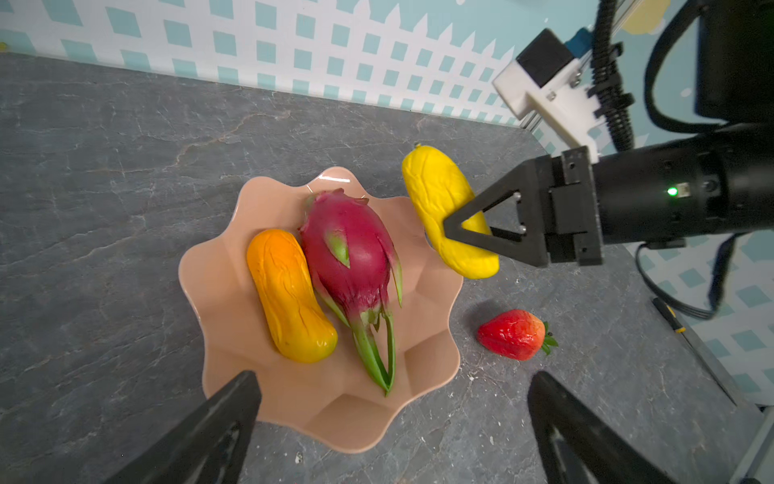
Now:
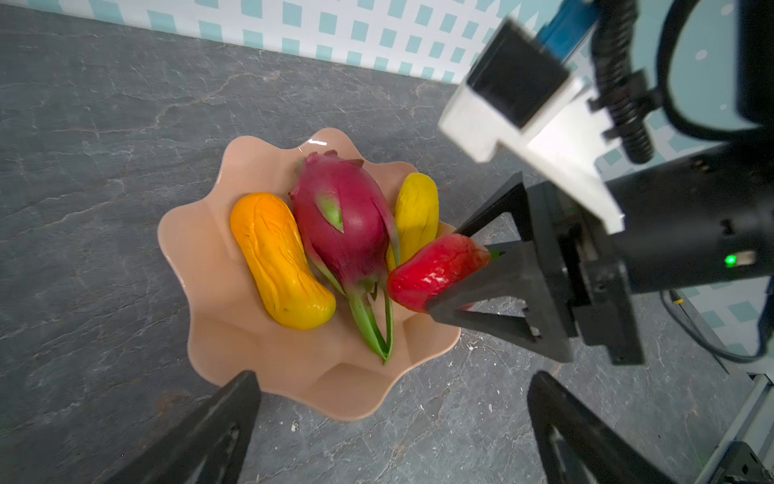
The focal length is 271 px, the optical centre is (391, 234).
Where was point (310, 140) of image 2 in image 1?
[318, 177]
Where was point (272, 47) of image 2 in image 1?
[283, 88]
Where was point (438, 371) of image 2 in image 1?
[439, 402]
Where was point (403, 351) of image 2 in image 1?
[405, 382]
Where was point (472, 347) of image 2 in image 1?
[472, 378]
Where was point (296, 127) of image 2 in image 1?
[305, 162]
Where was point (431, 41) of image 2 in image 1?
[431, 80]
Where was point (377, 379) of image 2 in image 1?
[379, 411]
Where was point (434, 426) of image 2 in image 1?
[435, 459]
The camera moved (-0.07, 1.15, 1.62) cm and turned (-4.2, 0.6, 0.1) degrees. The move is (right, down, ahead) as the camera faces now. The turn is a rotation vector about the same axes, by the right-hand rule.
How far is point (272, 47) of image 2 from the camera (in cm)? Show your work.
In image 1: (283, 88)
Lens distortion: small, but non-square pixels can throw off triangulation
Estimated depth ≈ 47.8 cm
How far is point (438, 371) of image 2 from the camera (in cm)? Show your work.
In image 1: (439, 402)
Lens distortion: small, but non-square pixels can throw off triangulation
Estimated depth ≈ 27.6 cm
